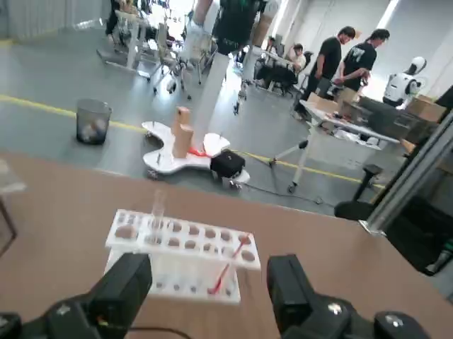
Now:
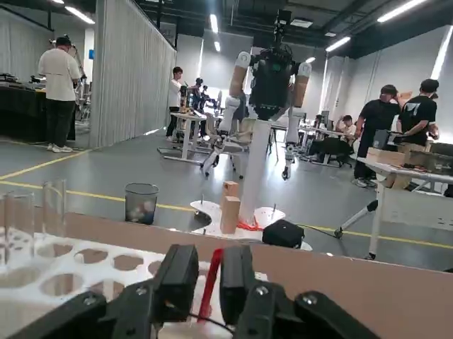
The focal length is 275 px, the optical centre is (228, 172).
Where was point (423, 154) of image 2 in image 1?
[351, 107]
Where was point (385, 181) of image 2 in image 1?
[317, 125]
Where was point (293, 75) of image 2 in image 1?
[258, 13]
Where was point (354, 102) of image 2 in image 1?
[308, 31]
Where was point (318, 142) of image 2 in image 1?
[266, 67]
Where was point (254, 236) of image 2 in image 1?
[202, 162]
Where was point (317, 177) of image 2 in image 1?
[260, 104]
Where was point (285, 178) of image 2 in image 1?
[236, 113]
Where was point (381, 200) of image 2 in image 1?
[310, 141]
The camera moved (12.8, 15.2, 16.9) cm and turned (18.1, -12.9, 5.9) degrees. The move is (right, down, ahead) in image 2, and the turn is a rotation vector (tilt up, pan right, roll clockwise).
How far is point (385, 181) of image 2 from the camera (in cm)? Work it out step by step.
Same point in image 1: (317, 125)
Lens distortion: small
Corrected for the turn = (317, 125) rotated by (-18.1, 12.9, -5.9) degrees = (390, 199)
Disparity in y = 199 − 181 = 18 px
Pixels from centre = 199 − 172 = 27 px
Depth = (focal length × move down − pixels from centre × move ahead) / disparity = (275 × 15.2 − 27 × 16.9) / 18 = (4180 − 456.3) / 18 = 3723.7 / 18 = 206.9 cm
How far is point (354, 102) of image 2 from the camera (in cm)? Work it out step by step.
Same point in image 1: (308, 31)
Lens distortion: small
Corrected for the turn = (308, 31) rotated by (-18.1, 12.9, -5.9) degrees = (357, 111)
Disparity in y = 111 − 102 = 9 px, too small to triangulate
Depth ≈ 687.9 cm
